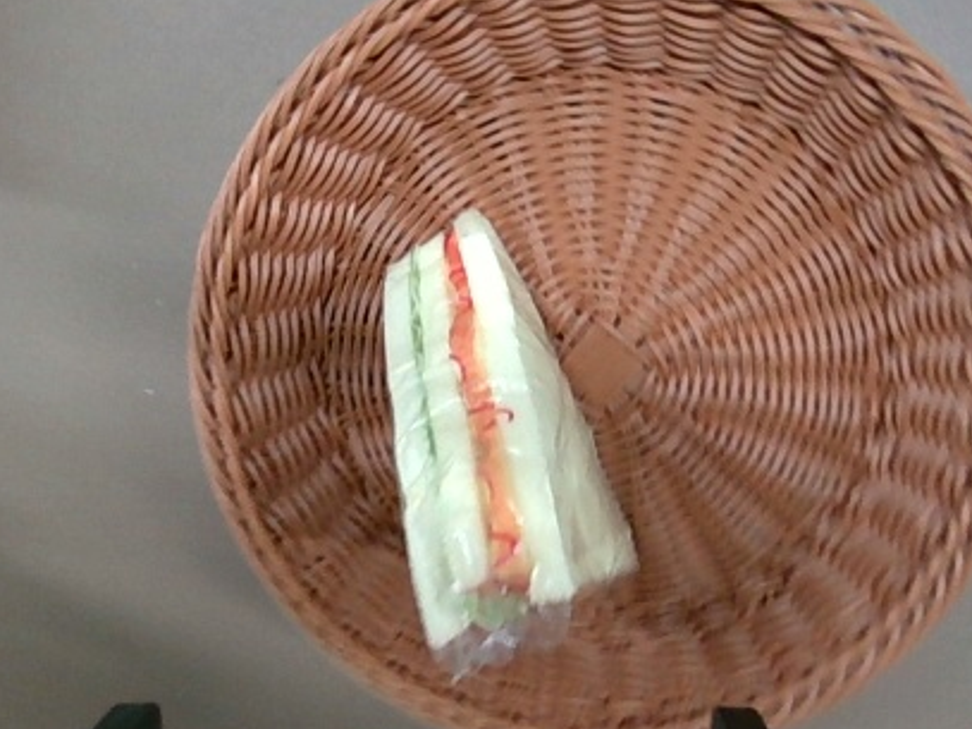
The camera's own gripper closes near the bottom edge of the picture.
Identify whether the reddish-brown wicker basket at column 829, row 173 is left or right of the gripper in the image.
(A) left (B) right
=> B
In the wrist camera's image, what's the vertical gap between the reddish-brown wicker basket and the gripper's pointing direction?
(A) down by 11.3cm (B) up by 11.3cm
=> B
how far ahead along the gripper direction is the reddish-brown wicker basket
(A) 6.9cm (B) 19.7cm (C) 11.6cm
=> B
